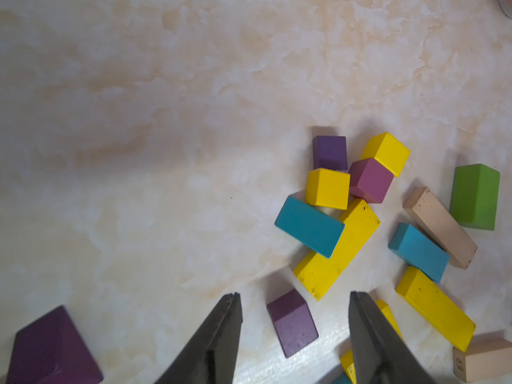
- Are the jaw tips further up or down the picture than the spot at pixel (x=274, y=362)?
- Up.
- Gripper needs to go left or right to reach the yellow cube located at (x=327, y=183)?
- Right.
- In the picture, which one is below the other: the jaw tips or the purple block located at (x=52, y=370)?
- The purple block located at (x=52, y=370).
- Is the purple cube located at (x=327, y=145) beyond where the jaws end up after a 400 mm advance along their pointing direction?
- No.
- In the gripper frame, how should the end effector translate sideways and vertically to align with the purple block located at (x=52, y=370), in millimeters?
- Left: 141 mm, then down: 75 mm.
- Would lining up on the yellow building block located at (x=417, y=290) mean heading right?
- Yes.
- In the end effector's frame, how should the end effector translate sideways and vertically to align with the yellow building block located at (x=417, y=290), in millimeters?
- Right: 122 mm, then down: 117 mm.
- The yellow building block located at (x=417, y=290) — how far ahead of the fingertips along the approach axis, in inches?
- About 4.0 in.
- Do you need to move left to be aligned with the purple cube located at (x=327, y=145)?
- No.
